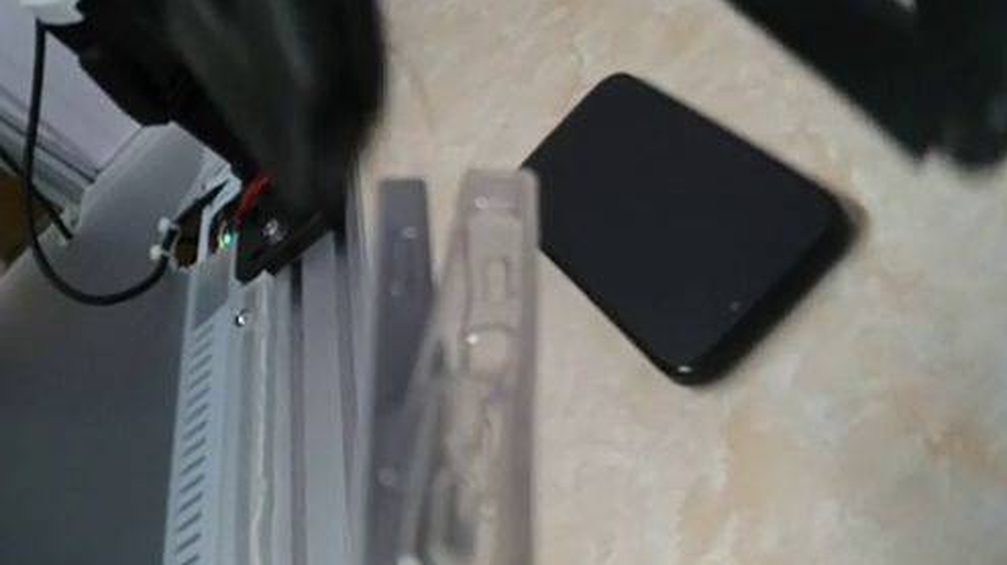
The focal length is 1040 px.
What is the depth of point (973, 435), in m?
0.229
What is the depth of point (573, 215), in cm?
36.1
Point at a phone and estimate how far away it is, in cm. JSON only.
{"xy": [694, 237], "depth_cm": 31.4}
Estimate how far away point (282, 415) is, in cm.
44.3
